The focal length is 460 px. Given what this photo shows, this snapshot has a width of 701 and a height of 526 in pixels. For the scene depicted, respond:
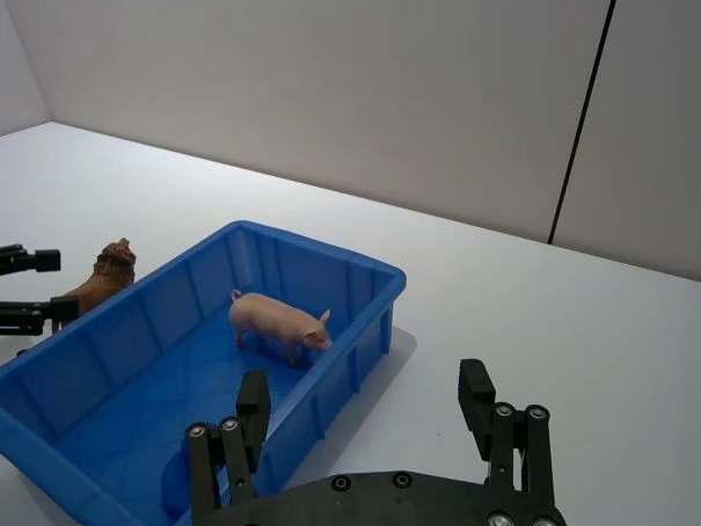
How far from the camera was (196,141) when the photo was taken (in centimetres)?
73.4

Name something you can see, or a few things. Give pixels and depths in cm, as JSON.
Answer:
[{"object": "pig", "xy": [277, 323], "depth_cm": 34.8}, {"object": "lion", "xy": [99, 280], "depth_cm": 38.9}, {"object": "box", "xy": [330, 276], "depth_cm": 38.9}]

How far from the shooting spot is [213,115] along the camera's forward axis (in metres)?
0.69

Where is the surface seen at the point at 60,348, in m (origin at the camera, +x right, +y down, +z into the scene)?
(-0.193, 0.057, 0.301)

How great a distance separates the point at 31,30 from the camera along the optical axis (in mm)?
813

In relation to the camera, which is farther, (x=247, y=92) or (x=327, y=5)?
(x=247, y=92)

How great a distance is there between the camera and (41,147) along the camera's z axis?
2.597 ft

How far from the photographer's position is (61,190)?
0.65 metres

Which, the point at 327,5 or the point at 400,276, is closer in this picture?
the point at 400,276

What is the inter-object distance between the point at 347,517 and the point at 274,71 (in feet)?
1.94

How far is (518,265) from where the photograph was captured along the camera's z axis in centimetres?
47.9

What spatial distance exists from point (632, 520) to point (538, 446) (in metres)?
0.19

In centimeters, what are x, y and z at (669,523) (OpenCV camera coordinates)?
(18.6, 15.2, 26.4)

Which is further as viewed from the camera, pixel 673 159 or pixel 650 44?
pixel 673 159

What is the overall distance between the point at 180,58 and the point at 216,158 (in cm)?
15.1

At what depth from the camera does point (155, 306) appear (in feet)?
1.18

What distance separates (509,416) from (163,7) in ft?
2.30

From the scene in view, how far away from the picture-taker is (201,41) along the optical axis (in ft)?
2.06
